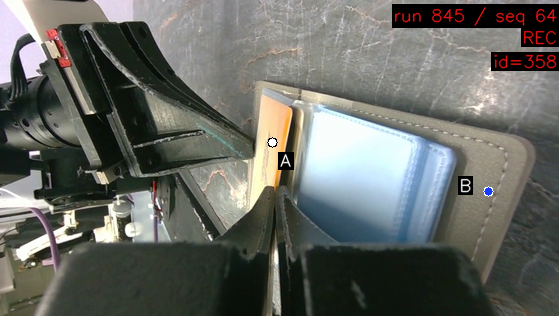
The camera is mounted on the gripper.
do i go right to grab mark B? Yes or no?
yes
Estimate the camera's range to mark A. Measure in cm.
Close to 16.9 centimeters.
